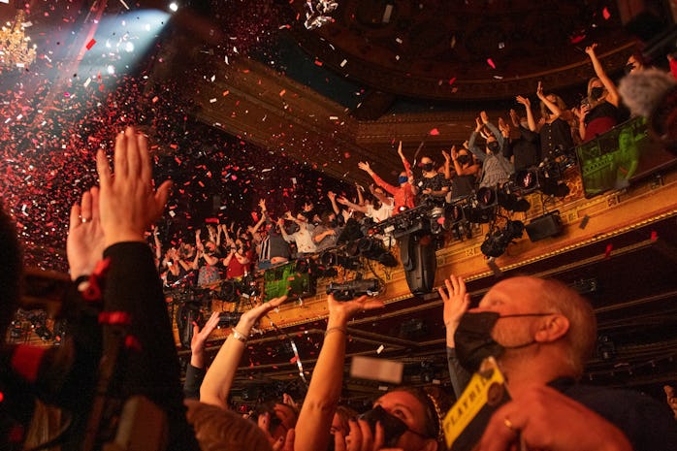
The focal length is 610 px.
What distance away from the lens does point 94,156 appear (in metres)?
9.64

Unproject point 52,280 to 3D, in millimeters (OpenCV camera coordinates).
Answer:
(-373, 72, 791)

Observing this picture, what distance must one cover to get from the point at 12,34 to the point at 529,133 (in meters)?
6.87

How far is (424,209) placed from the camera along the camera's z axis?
18.5ft

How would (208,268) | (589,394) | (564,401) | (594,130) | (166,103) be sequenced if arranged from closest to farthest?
(564,401) < (589,394) < (594,130) < (208,268) < (166,103)

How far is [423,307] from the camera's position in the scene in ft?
21.0

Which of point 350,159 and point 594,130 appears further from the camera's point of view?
point 350,159

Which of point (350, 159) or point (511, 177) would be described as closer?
point (511, 177)

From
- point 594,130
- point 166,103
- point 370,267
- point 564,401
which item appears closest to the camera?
point 564,401

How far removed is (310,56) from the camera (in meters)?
10.9

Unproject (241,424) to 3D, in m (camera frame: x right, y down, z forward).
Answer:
(-0.19, 0.38, 1.17)

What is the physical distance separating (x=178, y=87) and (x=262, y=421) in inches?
350

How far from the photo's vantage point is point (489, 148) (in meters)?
5.68

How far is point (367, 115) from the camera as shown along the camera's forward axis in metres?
11.6

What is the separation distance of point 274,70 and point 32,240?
4.88 m

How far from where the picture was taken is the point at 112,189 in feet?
3.08

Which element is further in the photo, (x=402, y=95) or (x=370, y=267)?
(x=402, y=95)

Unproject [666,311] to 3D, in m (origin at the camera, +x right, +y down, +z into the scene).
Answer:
(3.19, 0.84, 5.89)

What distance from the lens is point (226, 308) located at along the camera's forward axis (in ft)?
26.9

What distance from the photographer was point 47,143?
9.47 metres

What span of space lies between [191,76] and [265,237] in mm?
3924

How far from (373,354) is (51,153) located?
593cm

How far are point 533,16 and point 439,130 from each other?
2.53 m
